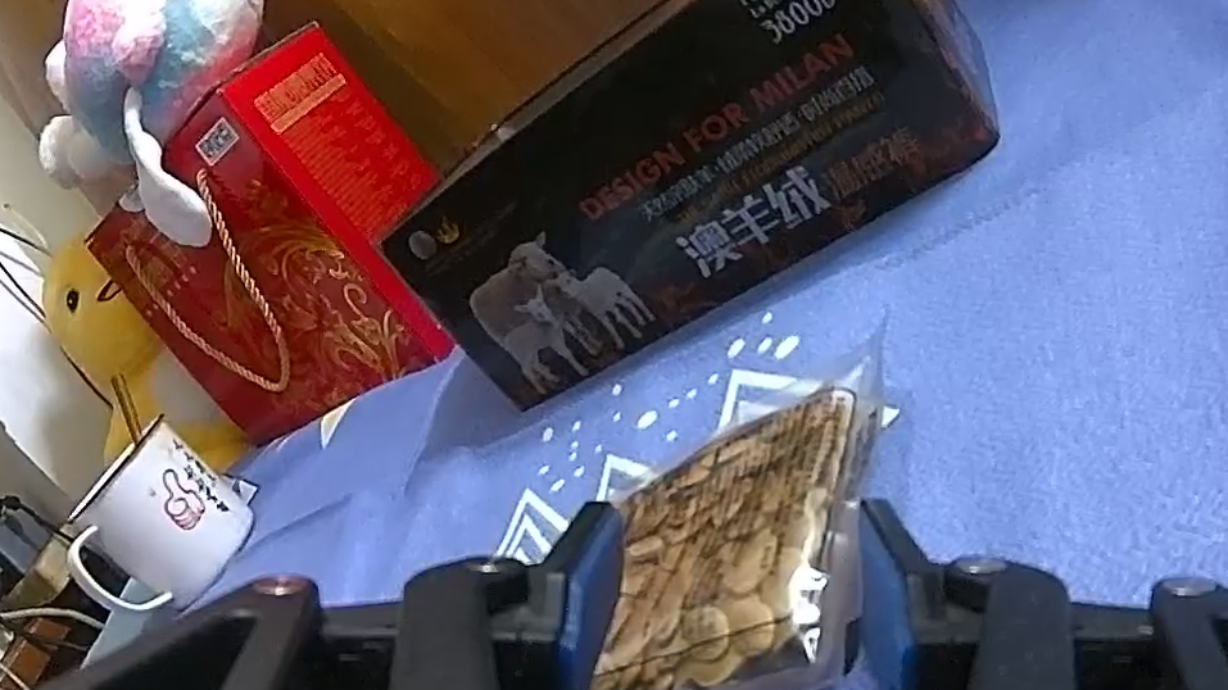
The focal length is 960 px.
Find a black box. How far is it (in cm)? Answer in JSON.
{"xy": [792, 95], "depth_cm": 26.8}
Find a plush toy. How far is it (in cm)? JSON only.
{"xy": [164, 3], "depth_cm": 42.9}
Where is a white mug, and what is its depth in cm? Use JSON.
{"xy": [164, 512], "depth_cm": 45.1}
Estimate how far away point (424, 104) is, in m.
0.569
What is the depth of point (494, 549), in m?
0.272
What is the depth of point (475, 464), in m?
0.328
